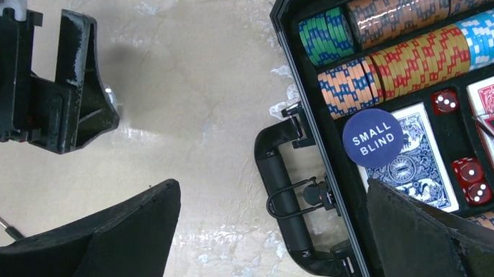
Q: Along the gripper's forward direction, how far do the fingertips have left to the small screwdriver at (11, 230)?
A: 7 centimetres
Q: Along the gripper's forward direction, how far do the fingertips have left to the blue card deck at (415, 173)?
A: 6 centimetres
Q: Checking alignment with the small screwdriver at (11, 230): does the arm go left or right?
A: Left
Q: sideways move needed to align with the blue card deck at (415, 173)?
A: Right by 11 centimetres
